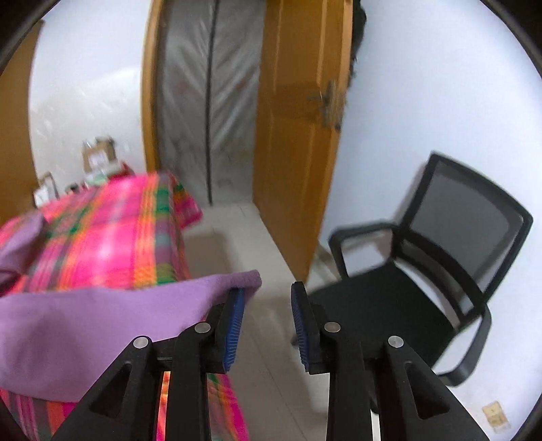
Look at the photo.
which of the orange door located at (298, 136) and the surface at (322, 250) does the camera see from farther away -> The surface at (322, 250)
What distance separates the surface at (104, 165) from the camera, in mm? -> 894 millimeters
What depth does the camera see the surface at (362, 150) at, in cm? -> 85.8 centimeters
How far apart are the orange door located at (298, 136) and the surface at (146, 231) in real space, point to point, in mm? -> 838 millimeters
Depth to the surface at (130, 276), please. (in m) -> 0.218 meters
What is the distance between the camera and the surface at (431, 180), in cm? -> 52.7 centimeters
